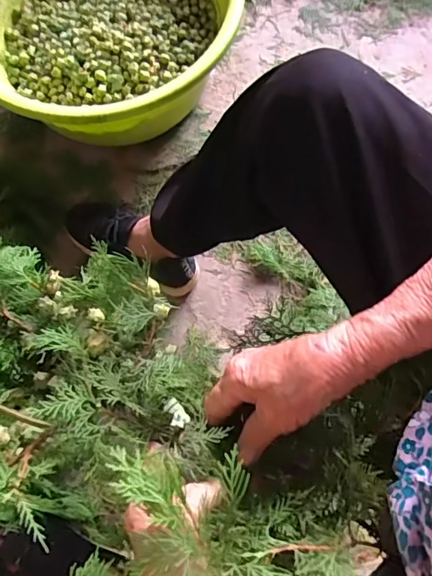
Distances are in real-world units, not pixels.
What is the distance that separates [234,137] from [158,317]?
0.616 feet

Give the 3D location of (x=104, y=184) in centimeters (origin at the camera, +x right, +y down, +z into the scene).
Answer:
(-19.3, -17.9, 81.1)

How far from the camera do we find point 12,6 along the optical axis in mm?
793

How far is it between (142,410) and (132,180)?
1.709 ft

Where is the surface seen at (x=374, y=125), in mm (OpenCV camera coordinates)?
(126, -129, 370)

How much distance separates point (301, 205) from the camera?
1.370 ft

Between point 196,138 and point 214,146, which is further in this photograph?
point 196,138

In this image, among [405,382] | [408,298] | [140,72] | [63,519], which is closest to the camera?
[408,298]

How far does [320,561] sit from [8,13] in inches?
35.71

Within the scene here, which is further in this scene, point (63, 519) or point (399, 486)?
point (63, 519)

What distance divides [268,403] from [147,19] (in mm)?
707

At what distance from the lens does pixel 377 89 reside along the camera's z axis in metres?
0.376

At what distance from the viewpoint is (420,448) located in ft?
1.045

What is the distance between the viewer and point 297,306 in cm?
54.2

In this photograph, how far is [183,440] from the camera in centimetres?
36.5

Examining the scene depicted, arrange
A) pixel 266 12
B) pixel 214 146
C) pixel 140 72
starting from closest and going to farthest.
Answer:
pixel 214 146
pixel 140 72
pixel 266 12

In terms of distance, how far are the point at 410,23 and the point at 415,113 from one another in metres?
0.663

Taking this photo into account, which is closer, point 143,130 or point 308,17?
point 143,130

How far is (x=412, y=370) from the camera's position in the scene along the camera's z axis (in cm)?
34.6

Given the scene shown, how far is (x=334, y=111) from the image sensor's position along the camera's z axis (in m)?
0.376

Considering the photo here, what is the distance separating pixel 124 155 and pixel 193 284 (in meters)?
0.277

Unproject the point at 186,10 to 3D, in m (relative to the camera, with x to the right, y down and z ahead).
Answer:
(-0.051, -0.474, 0.779)

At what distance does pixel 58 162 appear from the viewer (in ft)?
2.666
